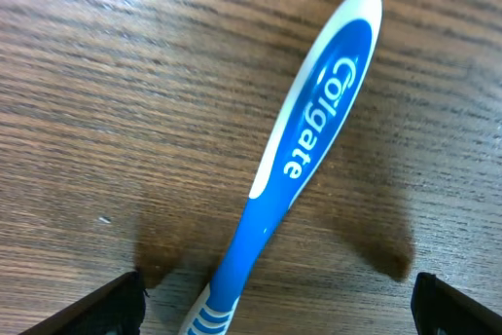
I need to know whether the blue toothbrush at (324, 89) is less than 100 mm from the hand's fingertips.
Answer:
Yes
